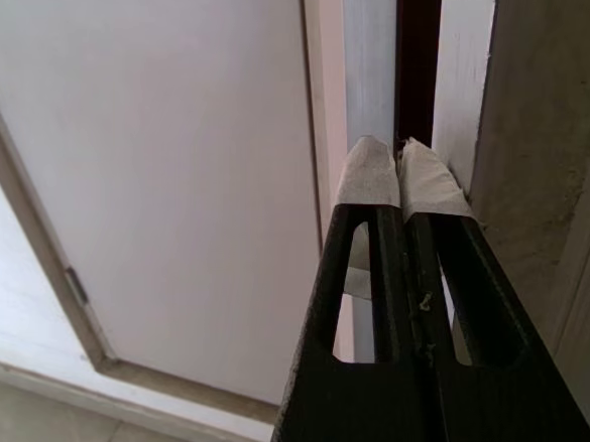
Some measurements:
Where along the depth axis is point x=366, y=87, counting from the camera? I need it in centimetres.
Somewhere near 45.9 centimetres.
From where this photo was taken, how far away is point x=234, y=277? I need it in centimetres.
It's 109.3 centimetres away.
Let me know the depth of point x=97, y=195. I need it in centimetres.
107.1 centimetres.
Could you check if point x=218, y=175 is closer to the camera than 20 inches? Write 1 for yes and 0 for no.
0
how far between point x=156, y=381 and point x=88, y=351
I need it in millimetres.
About 157 millimetres, straight-line.
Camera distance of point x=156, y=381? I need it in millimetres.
It's 1441 millimetres away.
